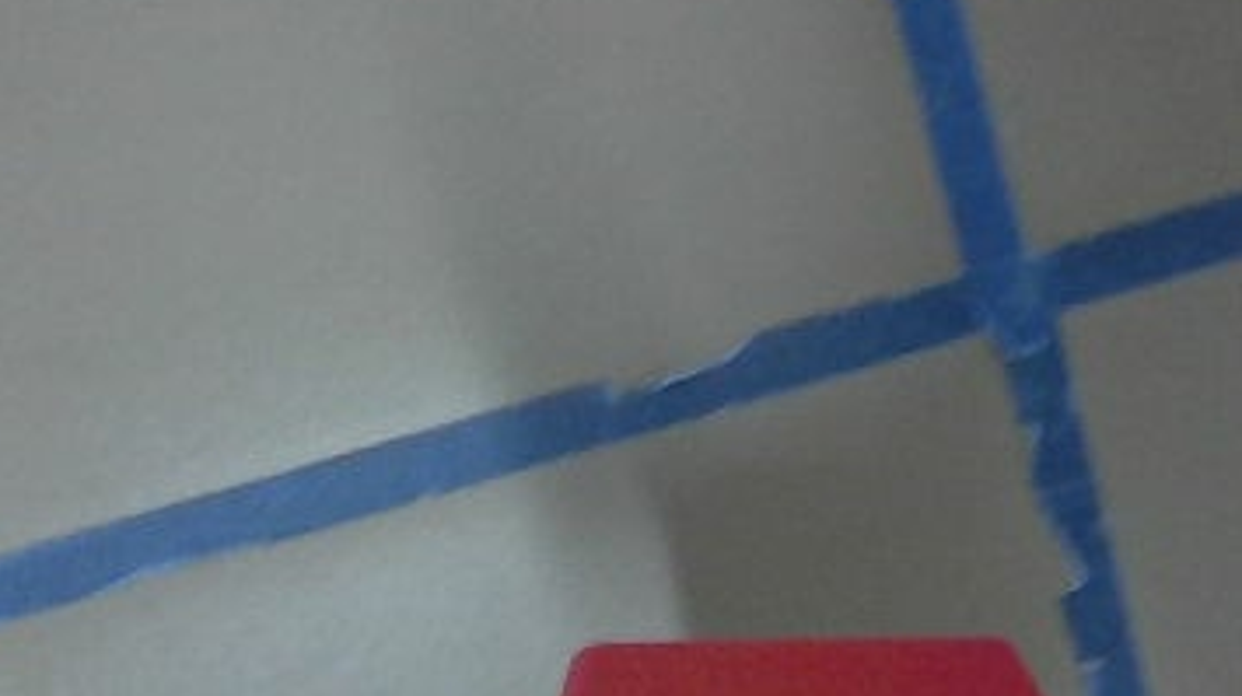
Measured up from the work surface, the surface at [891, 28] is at 0 centimeters.
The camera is 25 centimeters above the work surface.
